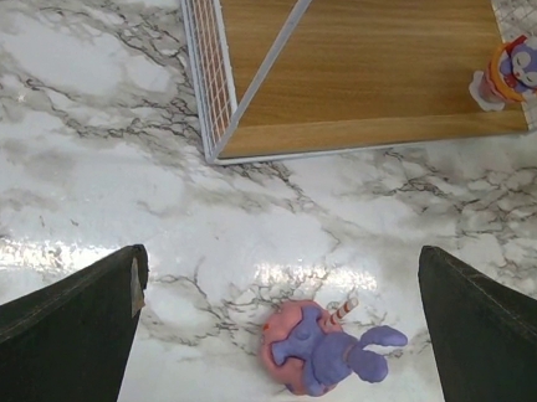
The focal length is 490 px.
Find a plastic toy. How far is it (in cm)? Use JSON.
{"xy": [307, 352], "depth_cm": 30.6}
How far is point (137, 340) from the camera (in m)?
0.303
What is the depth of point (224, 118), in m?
0.331
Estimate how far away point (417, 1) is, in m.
0.432
